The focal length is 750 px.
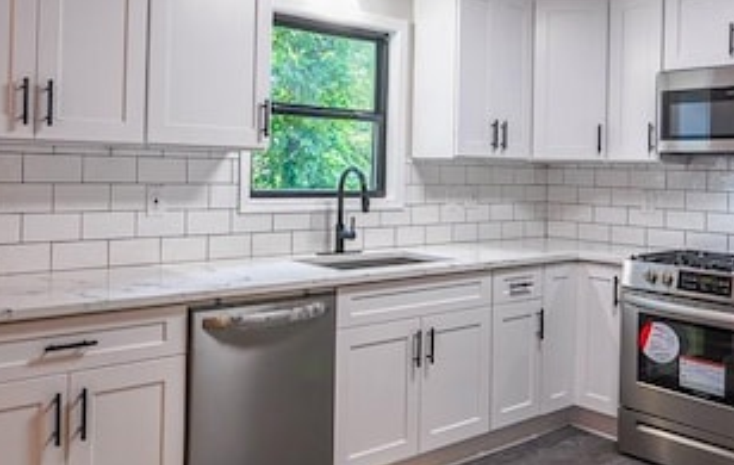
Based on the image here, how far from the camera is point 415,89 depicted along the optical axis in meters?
3.98

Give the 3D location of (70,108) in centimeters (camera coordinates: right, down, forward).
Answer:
(-101, -42, 249)

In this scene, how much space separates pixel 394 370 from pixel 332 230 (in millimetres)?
822

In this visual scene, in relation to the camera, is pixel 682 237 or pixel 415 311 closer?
pixel 415 311

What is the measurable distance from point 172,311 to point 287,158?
51.1 inches

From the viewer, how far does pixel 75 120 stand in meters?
2.51

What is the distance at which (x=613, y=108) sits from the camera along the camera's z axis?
414cm

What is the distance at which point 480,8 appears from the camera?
3887mm

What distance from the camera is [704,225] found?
13.5 ft

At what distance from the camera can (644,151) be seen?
159 inches

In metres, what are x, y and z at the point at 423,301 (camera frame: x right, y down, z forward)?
(0.24, 0.29, 3.28)

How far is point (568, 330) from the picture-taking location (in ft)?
13.2

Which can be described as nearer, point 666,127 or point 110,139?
point 110,139

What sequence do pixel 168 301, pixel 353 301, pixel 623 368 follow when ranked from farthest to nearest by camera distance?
pixel 623 368 > pixel 353 301 > pixel 168 301

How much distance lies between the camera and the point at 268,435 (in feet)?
9.09

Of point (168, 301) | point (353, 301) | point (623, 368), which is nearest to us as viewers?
point (168, 301)

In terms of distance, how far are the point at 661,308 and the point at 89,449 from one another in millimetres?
2565

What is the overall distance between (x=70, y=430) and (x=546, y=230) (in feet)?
10.9

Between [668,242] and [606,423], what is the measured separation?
1058 mm

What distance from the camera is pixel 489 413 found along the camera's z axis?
3.64 meters

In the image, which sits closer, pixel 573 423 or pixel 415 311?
pixel 415 311

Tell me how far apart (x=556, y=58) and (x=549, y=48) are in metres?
0.07

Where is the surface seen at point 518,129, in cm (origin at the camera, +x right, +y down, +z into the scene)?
(83, -57, 415)
